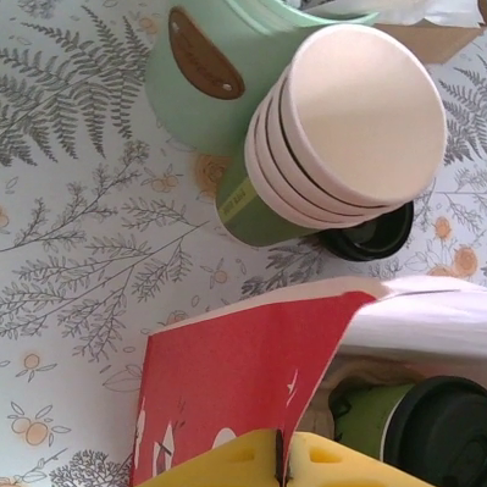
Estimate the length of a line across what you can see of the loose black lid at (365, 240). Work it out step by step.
Real size ≈ 7.2 cm
Edges: (329, 252), (412, 225)
Size in pixels = √((412 - 329)² + (252 - 225)²) = 87 px
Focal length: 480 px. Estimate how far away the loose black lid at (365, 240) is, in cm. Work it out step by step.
Depth = focal length × real size / size in pixels = 480 × 7.2 / 87 = 39.7 cm
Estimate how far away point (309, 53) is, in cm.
21.3
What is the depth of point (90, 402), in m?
0.294
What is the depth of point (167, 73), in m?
0.298
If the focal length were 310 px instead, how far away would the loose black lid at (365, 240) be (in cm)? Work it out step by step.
Depth = focal length × real size / size in pixels = 310 × 7.2 / 87 = 25.7 cm
